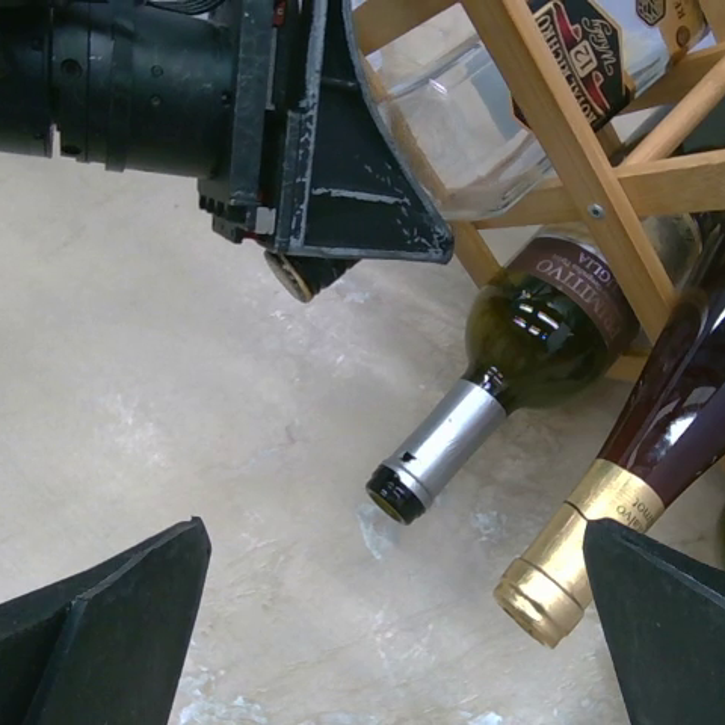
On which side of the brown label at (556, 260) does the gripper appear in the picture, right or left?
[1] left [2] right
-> 1
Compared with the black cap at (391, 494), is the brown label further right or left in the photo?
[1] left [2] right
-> 2
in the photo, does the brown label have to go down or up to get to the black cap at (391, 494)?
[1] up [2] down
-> 2
